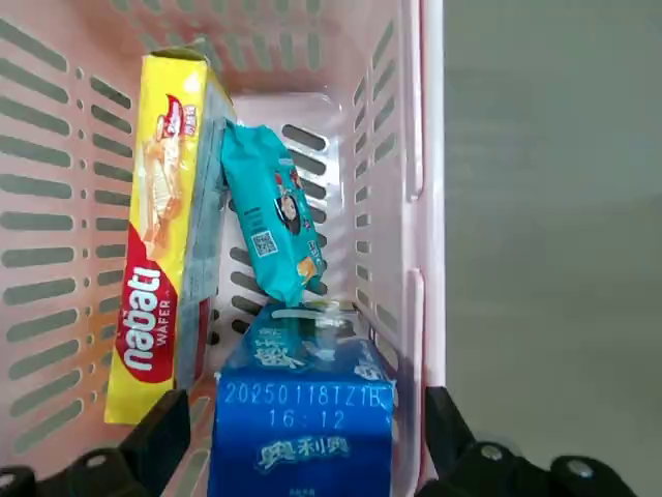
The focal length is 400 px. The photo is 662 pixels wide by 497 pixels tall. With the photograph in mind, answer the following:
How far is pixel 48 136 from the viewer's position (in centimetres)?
19.8

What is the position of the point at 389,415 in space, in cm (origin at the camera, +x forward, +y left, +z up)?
(12.9, -1.8, -5.3)

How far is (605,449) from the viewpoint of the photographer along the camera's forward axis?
12.70 inches

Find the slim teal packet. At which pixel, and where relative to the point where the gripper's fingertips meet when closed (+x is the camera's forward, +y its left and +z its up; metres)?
[274,222], offset (0.099, 0.028, 0.073)

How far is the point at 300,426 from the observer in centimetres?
12.9

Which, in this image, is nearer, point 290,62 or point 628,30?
point 290,62

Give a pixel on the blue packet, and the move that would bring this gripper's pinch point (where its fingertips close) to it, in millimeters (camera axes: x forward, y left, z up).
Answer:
(302, 409), offset (-27, 1, 3)

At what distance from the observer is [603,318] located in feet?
1.04

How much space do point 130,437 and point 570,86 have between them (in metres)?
0.36

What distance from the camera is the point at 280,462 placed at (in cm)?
12.8

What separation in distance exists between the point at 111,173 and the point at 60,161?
46 millimetres

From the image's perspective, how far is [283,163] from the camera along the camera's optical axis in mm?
272

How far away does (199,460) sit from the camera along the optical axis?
0.22m

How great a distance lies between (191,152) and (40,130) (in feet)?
0.23

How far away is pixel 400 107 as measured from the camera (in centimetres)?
16.7

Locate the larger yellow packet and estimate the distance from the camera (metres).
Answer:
[160, 229], 0.204 metres

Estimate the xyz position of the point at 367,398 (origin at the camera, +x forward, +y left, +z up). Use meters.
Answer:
(0.130, -0.011, -0.048)

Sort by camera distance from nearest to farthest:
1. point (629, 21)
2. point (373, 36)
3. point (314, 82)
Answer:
point (373, 36), point (314, 82), point (629, 21)

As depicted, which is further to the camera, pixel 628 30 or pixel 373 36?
pixel 628 30
